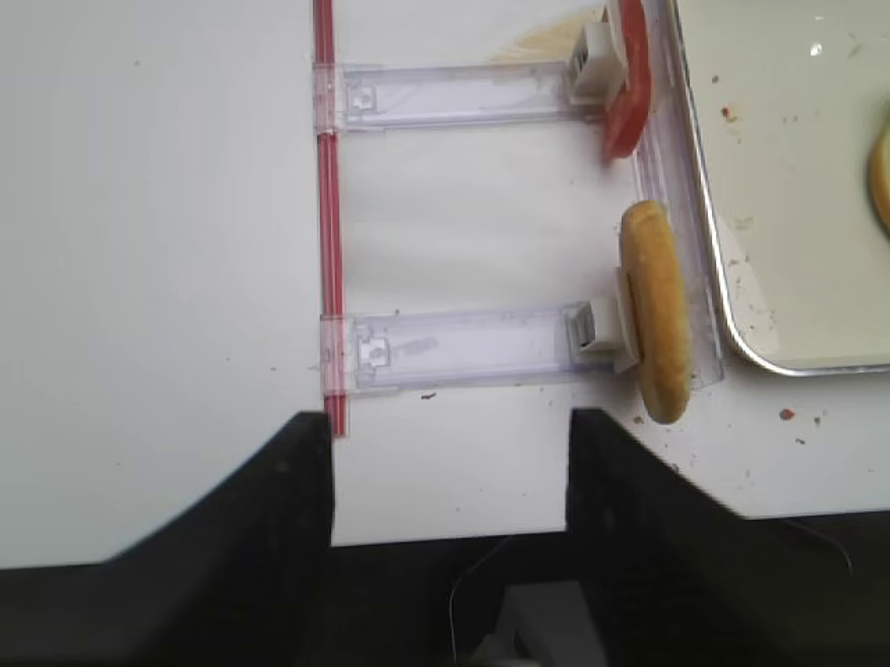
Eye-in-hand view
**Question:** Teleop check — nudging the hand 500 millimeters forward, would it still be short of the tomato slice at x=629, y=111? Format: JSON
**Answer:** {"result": false}

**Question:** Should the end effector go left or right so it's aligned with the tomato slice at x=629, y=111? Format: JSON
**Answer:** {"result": "right"}

